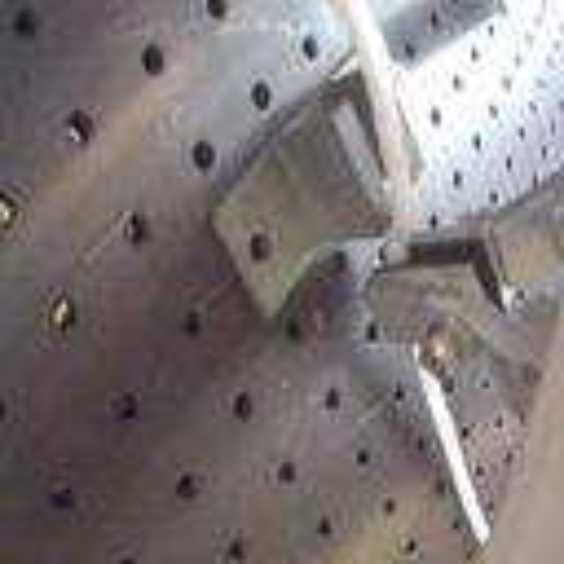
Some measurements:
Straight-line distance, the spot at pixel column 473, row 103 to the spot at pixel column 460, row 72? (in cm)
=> 1.4 centimeters
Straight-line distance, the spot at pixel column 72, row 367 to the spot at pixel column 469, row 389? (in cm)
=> 17.1 centimeters
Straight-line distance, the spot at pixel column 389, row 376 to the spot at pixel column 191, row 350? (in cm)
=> 8.0 centimeters
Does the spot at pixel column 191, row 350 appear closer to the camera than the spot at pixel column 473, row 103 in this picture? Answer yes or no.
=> yes
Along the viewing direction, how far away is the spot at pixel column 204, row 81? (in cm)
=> 12.3 centimeters
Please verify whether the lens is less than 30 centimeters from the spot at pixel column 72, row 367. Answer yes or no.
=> yes
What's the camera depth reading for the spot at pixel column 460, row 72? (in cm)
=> 19.5 centimeters
